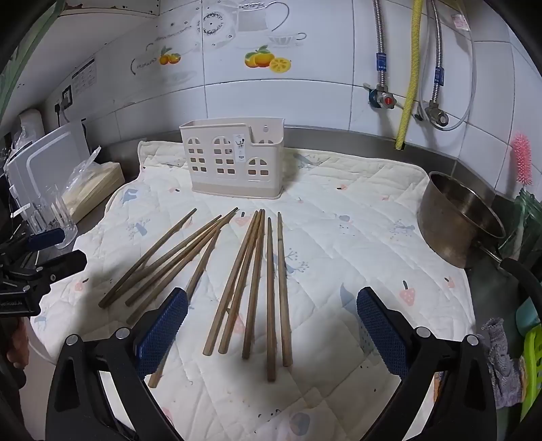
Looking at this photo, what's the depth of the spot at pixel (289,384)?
150 mm
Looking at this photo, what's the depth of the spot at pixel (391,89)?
316 mm
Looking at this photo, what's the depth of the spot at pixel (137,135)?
483 mm
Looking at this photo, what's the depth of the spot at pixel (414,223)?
324 mm
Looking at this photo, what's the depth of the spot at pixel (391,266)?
254 mm
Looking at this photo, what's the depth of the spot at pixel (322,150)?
423 mm
